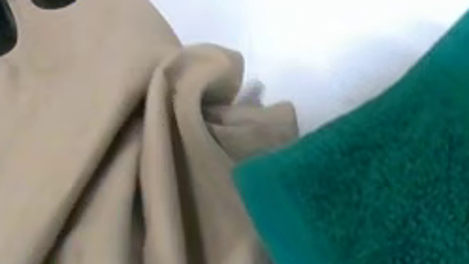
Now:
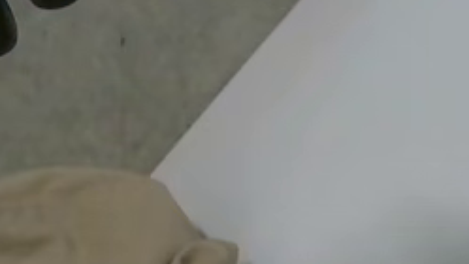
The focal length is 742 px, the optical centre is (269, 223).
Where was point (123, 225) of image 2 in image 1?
[79, 35]
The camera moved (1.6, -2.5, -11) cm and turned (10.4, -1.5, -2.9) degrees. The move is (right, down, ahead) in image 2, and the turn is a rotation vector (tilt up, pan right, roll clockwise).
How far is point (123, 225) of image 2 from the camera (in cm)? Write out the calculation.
Same point in image 1: (79, 35)
Lens distortion: small
With the camera's turn undone = (79, 35) rotated by (-10.4, 1.5, 2.9) degrees = (111, 166)
Shift in y = 166 - 225 = -59 px
Pixels from centre = 166 - 223 = -57 px
Depth = (focal length × move down - pixels from centre × move ahead) / shift = (742 × (-2.5) - (-57) × (-11)) / (-59) = (-1855 - 627) / (-59) = -2482 / (-59) = 42.1 cm
